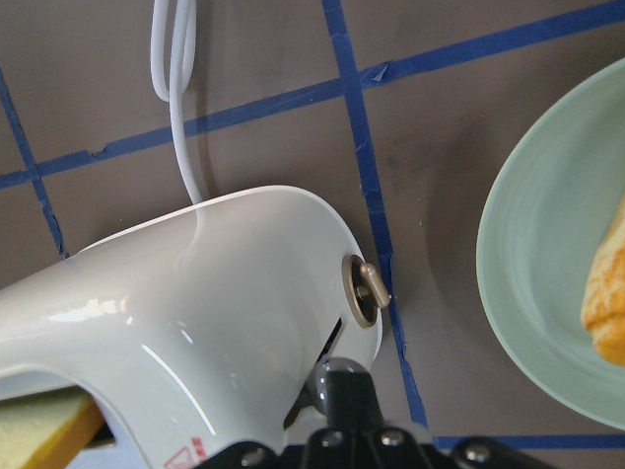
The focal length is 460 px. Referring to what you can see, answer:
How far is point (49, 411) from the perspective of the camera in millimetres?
175

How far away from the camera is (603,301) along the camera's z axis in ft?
0.711

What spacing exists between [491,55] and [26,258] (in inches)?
14.45

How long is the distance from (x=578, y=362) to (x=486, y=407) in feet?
0.212

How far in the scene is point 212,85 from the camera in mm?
276

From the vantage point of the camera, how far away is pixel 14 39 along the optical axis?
30.8 centimetres

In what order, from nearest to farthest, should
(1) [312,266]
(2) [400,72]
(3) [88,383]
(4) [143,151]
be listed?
1. (3) [88,383]
2. (1) [312,266]
3. (2) [400,72]
4. (4) [143,151]

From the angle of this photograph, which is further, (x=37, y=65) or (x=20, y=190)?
(x=20, y=190)

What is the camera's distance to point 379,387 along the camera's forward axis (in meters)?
0.308

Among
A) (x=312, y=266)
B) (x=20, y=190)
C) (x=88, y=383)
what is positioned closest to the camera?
(x=88, y=383)

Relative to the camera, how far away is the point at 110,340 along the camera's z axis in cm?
14.2

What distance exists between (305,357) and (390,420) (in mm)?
157

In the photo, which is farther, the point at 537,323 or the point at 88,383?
the point at 537,323

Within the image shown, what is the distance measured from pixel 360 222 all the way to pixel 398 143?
0.052m

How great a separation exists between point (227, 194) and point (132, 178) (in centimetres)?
7.1

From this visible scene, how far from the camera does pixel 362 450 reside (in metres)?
0.110

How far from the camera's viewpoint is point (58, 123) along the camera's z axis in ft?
1.046

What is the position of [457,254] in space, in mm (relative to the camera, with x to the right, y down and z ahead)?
(85, 11, 264)

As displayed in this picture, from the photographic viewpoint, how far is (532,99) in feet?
0.749

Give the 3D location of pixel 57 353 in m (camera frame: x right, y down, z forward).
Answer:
(-0.083, 0.039, 0.150)

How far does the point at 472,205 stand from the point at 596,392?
0.405ft

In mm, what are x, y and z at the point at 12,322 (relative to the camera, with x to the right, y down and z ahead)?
(-108, 32, 165)

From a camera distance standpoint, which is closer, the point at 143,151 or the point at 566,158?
the point at 566,158
